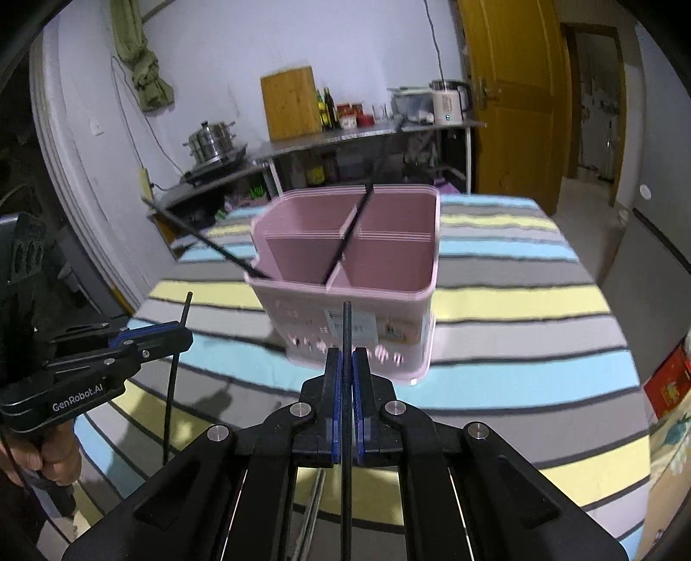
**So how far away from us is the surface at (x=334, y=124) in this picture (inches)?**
53.1 in

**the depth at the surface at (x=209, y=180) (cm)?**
112.6 cm

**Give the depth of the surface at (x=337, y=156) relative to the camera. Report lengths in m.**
1.426 m

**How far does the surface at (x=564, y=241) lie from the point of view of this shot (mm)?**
318 mm

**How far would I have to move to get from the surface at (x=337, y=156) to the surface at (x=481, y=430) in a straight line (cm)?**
159.4 cm

